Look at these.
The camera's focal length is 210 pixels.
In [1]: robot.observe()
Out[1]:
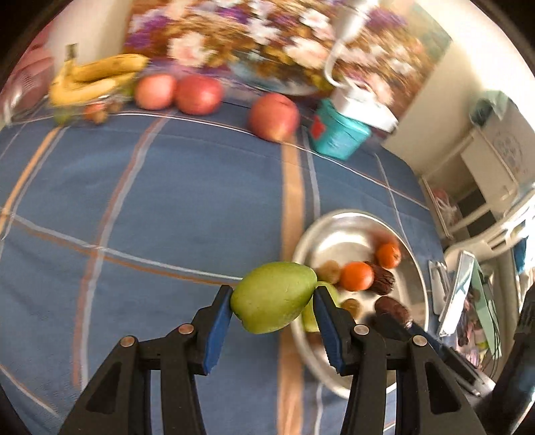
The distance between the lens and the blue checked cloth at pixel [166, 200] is 0.200 m.
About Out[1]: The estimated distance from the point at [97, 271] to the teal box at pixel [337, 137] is 0.367 m.
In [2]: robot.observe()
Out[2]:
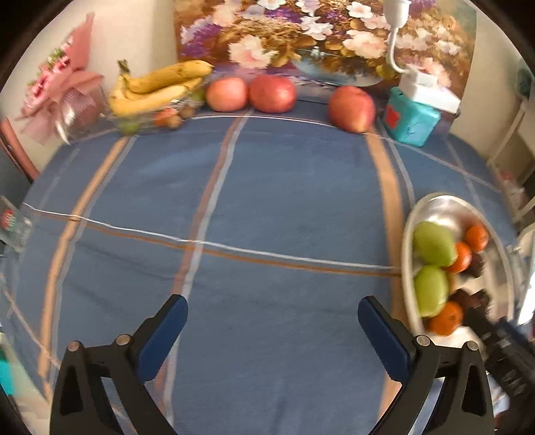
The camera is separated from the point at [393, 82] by 0.247 m.
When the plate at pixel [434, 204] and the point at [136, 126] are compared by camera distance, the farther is the point at [136, 126].
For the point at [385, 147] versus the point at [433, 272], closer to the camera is the point at [433, 272].
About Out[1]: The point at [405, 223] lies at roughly 0.341 m from the camera.
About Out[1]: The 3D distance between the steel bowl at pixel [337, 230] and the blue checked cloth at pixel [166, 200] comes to 0.202 m.
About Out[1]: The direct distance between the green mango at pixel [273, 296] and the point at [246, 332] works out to 0.099 m.
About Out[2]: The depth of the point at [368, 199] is 0.212 m.
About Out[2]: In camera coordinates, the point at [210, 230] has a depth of 0.197 m.
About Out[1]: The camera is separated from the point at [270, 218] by 0.231 m.
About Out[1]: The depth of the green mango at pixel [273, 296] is 0.098 m.
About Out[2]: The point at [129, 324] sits 0.150 m from the camera.
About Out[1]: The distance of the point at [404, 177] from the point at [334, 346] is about 0.523 m.
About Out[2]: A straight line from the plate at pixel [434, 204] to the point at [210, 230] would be 0.259 m long.
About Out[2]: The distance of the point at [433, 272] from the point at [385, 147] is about 0.205 m.
